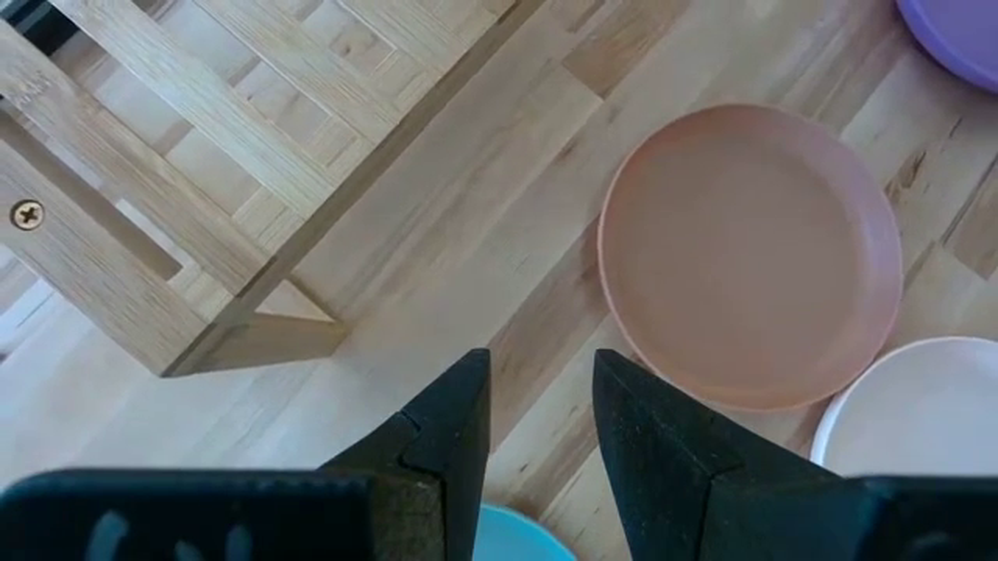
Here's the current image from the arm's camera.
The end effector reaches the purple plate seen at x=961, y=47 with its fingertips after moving 30 centimeters to the right, 9 centimeters up and 28 centimeters forward.
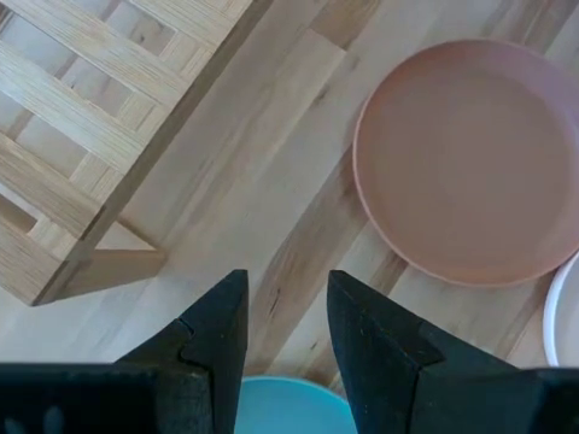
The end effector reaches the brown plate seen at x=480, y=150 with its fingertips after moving 17 centimeters to the right, 0 centimeters up and 21 centimeters forward.
